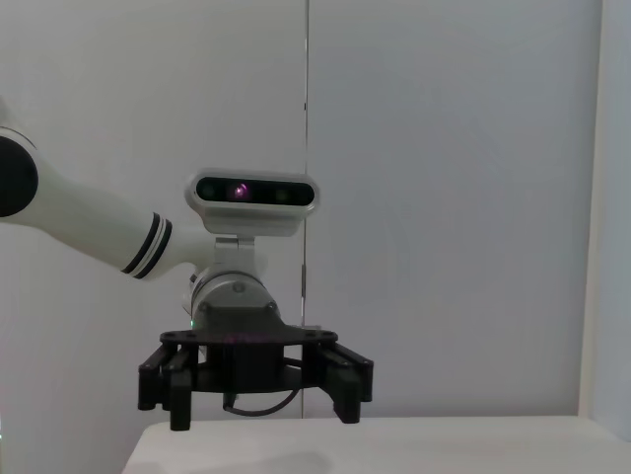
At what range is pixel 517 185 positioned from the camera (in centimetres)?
73.8

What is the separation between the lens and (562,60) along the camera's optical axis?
0.729 m

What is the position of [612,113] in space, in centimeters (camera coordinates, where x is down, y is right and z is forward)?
(-15.1, 34.7, 72.1)

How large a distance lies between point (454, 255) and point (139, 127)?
40.2cm

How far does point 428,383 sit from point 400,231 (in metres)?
0.196

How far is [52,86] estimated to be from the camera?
666mm

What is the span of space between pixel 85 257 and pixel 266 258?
206 millimetres

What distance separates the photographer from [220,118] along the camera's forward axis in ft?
2.258

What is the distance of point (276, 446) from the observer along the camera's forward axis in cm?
64.8

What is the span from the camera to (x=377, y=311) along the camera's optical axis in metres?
0.734

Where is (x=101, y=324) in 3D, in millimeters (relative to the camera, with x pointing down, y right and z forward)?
(99, -257, 699)

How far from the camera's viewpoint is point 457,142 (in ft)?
2.374

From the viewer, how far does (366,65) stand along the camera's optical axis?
700mm

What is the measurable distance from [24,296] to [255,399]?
0.959ft

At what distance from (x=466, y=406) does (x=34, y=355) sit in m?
0.525

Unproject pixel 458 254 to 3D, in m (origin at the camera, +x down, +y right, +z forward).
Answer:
(0.019, 0.169, 0.739)

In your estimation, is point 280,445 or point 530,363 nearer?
point 280,445

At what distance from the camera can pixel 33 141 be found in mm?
670

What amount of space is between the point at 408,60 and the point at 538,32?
0.163 meters
